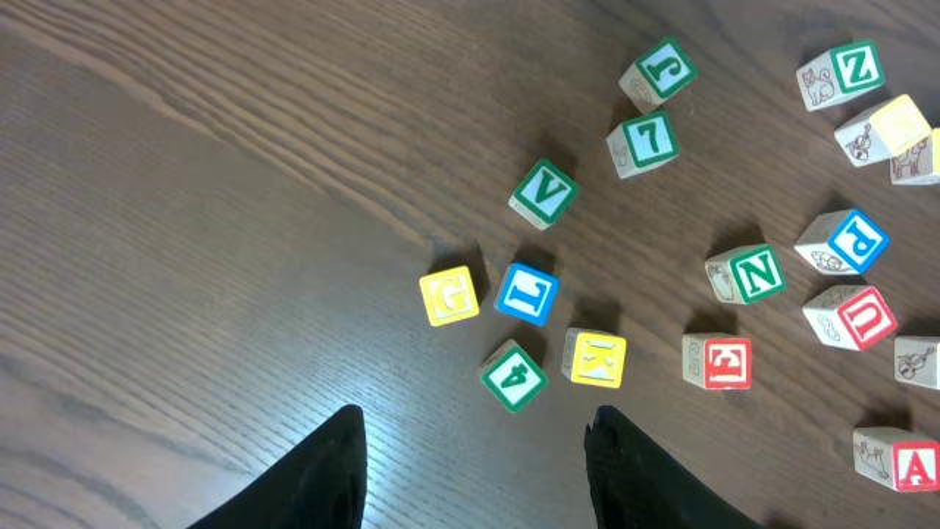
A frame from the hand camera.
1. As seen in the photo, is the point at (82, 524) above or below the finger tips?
Below.
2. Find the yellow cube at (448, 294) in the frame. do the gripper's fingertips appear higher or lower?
Lower.
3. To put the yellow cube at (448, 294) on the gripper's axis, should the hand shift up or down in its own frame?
Down.
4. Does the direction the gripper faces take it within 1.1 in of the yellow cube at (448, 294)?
No.
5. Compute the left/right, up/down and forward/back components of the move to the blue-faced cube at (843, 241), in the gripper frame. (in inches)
9.0 in to the right, 1.7 in down, 7.7 in forward.
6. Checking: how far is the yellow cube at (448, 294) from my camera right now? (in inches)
11.1 in.
